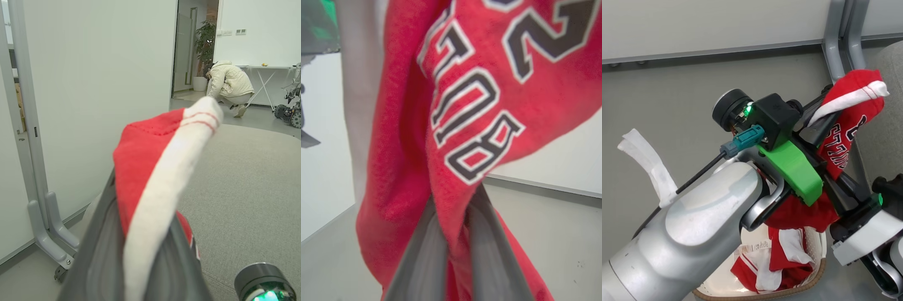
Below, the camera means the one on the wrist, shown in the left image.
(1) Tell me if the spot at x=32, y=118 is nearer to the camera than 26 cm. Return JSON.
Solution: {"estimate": false}
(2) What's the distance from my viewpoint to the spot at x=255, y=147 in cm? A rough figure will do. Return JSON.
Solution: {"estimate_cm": 92}
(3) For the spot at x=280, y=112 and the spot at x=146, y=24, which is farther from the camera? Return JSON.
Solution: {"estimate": "spot at x=280, y=112"}
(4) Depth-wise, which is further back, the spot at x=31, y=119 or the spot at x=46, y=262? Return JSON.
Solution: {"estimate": "spot at x=46, y=262"}
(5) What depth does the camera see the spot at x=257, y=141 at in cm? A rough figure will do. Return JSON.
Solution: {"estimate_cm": 99}
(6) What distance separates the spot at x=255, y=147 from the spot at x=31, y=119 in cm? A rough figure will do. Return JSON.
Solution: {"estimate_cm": 88}
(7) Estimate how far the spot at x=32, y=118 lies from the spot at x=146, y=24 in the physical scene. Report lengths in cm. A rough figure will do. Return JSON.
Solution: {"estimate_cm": 76}
